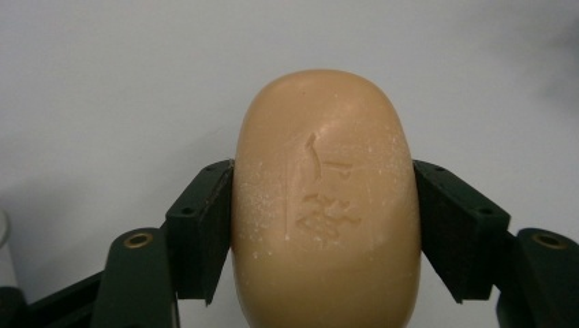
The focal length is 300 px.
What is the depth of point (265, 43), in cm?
23.8
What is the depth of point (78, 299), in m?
0.061
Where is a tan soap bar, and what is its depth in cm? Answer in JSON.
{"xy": [327, 223], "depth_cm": 7.3}
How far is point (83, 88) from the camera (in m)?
0.212
